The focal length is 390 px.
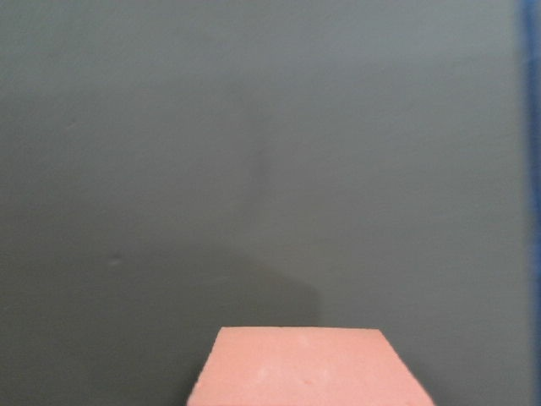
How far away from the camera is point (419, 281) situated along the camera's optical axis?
0.596 ft

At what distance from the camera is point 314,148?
0.596 feet

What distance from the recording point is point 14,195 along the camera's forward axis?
7.09 inches

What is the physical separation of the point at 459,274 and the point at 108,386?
0.557 ft

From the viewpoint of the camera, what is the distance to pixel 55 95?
18.0 cm

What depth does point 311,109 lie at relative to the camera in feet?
0.596

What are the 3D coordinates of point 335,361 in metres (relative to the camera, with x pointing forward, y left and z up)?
(0.125, -0.021, -0.050)

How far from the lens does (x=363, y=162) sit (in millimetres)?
182

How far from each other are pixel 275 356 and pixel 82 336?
0.335 feet

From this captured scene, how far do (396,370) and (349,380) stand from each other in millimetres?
17

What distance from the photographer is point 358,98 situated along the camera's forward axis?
182 millimetres

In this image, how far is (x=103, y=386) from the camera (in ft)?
0.591

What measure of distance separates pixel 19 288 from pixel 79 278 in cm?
2.8

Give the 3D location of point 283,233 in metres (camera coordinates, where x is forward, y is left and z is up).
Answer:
(0.181, -0.006, -0.013)

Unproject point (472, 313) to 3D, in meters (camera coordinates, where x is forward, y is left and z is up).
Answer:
(0.182, -0.093, -0.050)

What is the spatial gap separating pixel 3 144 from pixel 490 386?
25.1 centimetres

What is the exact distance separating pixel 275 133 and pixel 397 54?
0.067 metres

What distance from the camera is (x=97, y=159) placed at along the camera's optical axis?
0.592 ft
